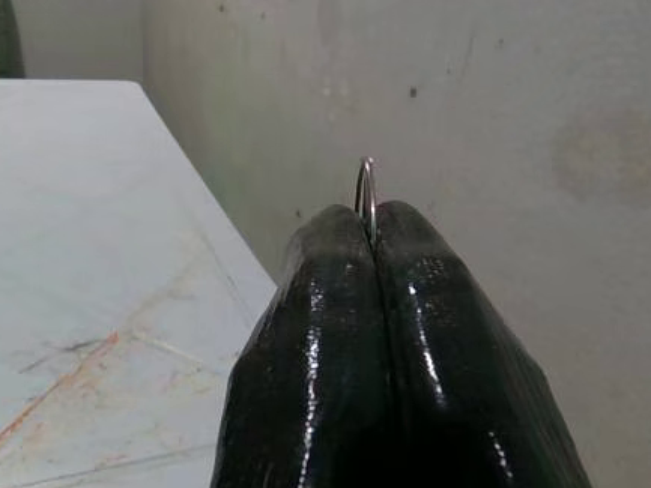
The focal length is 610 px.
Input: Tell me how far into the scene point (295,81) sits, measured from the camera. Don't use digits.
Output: six hundred eighty-nine millimetres
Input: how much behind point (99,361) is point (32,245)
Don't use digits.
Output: one hundred millimetres
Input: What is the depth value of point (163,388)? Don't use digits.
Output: two hundred ninety millimetres
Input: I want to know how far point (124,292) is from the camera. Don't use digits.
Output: three hundred sixty-one millimetres
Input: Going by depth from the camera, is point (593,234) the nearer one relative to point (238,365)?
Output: no
